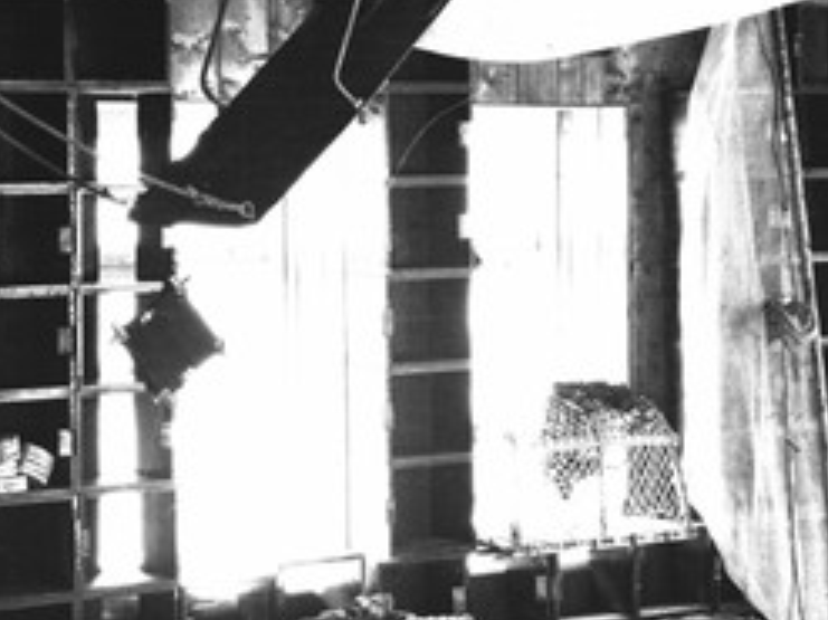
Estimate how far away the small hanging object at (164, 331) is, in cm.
498.8
